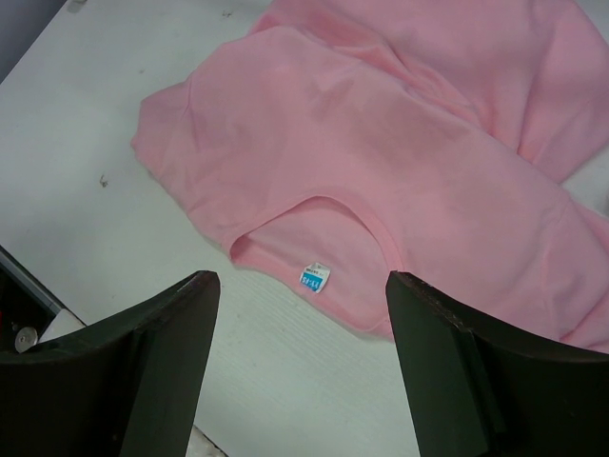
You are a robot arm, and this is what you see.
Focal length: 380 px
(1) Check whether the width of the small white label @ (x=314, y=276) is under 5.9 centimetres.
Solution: Yes.
